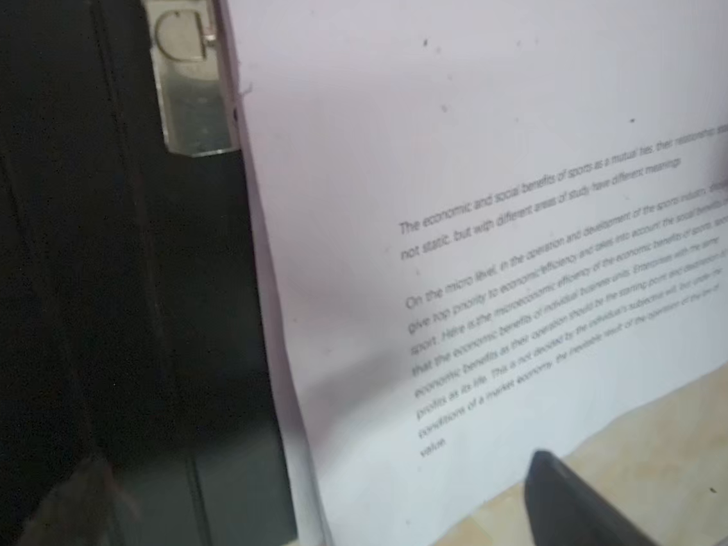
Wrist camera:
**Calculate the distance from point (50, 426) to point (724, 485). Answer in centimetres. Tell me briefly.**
Around 31.4 cm.

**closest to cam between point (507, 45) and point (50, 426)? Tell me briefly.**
point (50, 426)

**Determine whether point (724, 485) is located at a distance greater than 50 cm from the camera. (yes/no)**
No.

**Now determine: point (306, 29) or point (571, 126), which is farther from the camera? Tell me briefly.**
Point (571, 126) is the farther one.

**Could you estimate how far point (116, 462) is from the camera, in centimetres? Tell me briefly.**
9.3 cm.

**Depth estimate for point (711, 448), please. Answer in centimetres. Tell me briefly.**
Its depth is about 24.0 cm.

